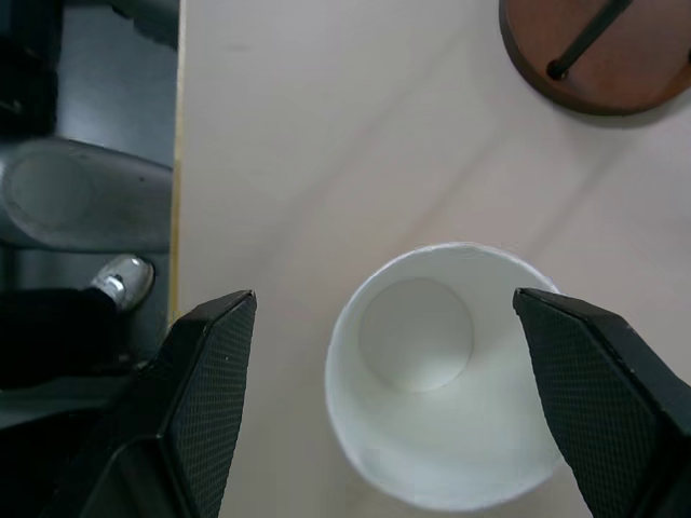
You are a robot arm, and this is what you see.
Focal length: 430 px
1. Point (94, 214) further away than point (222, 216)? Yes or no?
yes
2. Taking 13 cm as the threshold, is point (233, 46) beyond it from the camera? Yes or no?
yes
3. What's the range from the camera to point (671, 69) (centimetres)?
19.9
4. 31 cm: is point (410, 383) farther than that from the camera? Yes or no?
no
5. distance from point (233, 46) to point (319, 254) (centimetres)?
11.1
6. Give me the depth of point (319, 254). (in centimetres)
20.6
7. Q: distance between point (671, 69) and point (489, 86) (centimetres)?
8.3
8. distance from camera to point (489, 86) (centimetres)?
20.8
